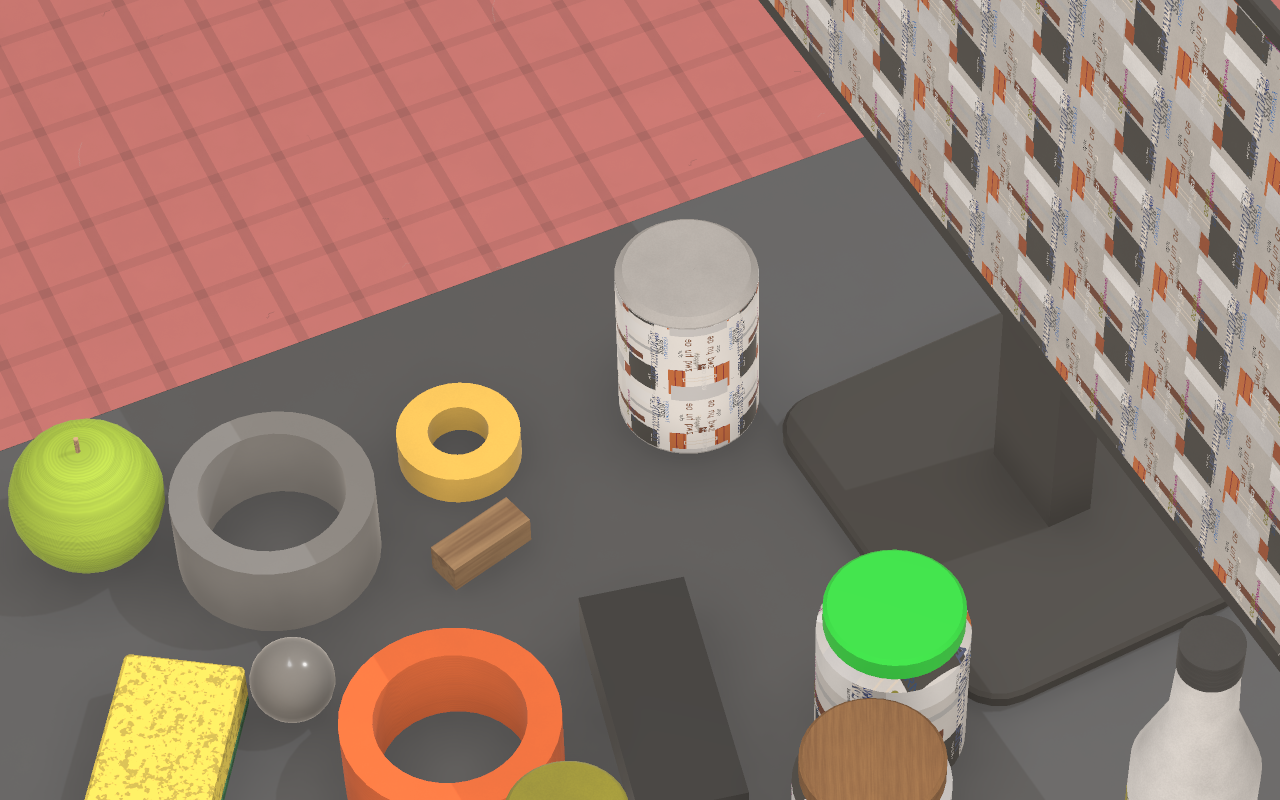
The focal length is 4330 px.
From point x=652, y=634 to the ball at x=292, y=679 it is 0.6 feet.
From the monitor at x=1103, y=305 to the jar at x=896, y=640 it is 0.6 feet.
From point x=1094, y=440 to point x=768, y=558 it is 0.6 feet.
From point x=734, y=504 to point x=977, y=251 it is 0.7 feet.
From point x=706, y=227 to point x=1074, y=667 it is 1.0 feet.
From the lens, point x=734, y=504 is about 7.4 feet away.
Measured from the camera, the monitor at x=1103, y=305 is 6.6 feet away.
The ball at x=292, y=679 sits 7.0 feet from the camera.
